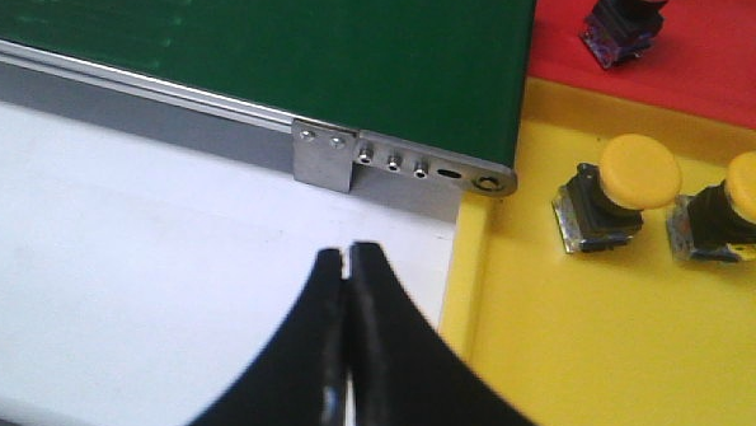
[request] Is the yellow button at [642, 177]'s pixel x-coordinate greater than half the image width?
[reply] yes
[request] In a vertically flipped version of this photo, is the yellow button at [642, 177] on the right or left?
[reply] right
[request] To move the red tray at [698, 69] to the centre of the picture, should it be slid right or left?
[reply] left
[request] Would cropping away the left half of this picture keep the part of the yellow tray at [624, 345] in view?
[reply] yes
